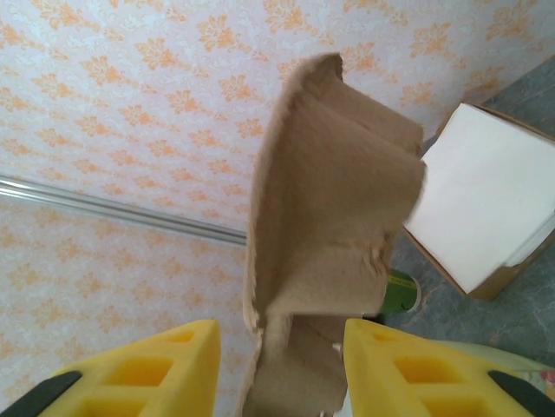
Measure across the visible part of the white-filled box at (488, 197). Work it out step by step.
Actual size ≈ 21.8 cm
Edges: (449, 280), (522, 127)
Apparent size = √((522 - 449)² + (280 - 127)²) = 170 px
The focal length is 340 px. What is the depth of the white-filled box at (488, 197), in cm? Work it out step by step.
Distance from the camera = focal length × actual size / apparent size = 340 × 21.8 / 170 = 43.6 cm
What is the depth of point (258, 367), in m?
0.147
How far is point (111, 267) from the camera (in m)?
0.808
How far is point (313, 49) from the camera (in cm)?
46.7
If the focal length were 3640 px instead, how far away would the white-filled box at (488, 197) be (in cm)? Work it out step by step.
Distance from the camera = focal length × actual size / apparent size = 3640 × 21.8 / 170 = 466.8 cm
